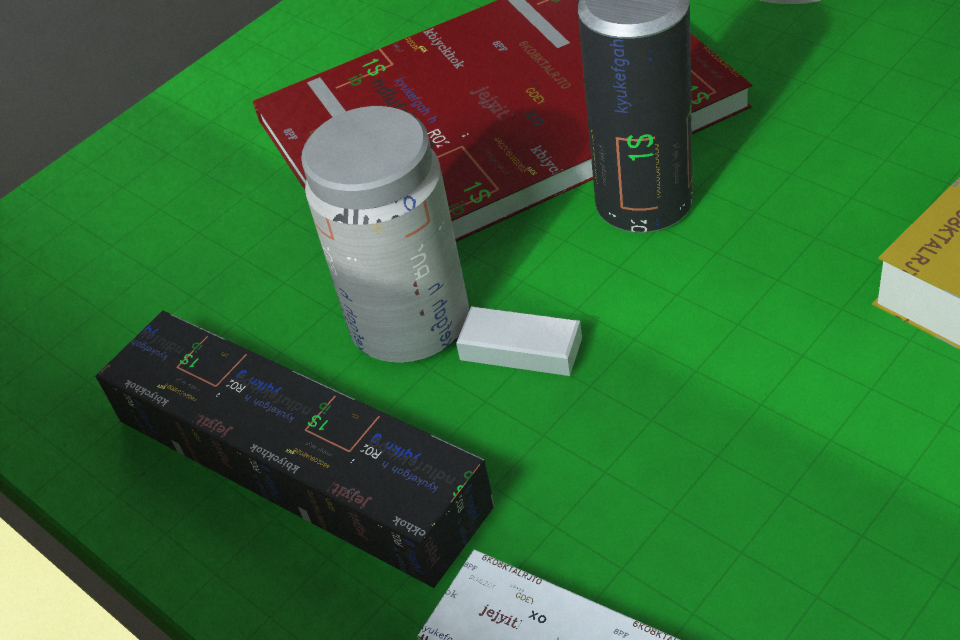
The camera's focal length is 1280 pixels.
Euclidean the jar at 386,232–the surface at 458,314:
0.081 m
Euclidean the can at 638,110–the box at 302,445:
0.228 m
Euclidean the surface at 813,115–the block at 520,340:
0.240 m
